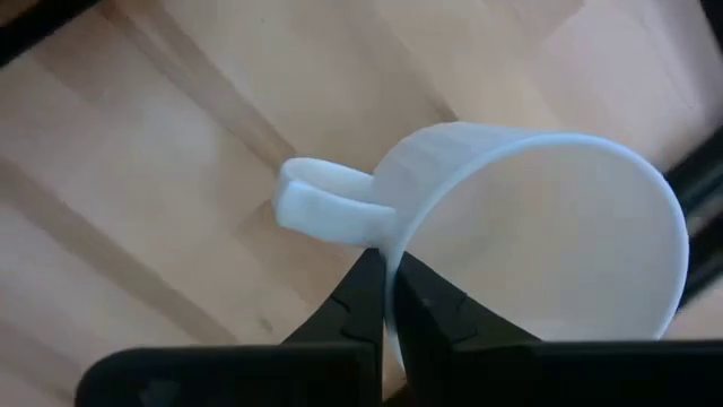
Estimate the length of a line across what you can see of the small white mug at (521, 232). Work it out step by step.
Real span ≈ 13.7 cm
Edge pixels: (276, 209), (688, 248)
Span in the image = sqrt((688 - 276)^2 + (248 - 209)^2) = 414 px
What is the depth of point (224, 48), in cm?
17.2
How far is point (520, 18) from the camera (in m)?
0.19
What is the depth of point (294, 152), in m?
0.19
